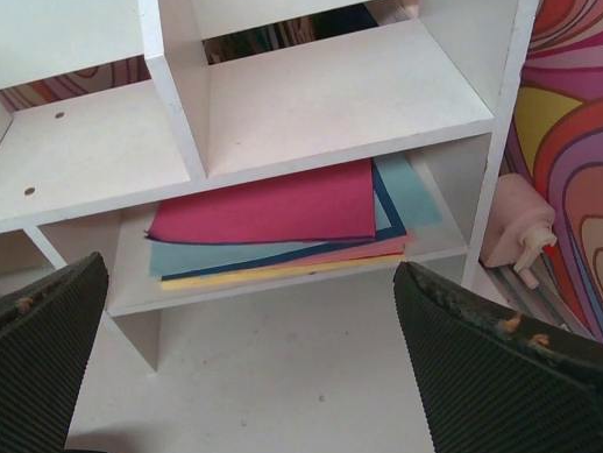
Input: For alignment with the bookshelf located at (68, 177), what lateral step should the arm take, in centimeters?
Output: 14 cm left
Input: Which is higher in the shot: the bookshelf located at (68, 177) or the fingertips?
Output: the bookshelf located at (68, 177)
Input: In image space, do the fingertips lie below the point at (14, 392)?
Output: no
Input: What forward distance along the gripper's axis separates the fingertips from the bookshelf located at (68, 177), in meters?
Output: 0.15 m
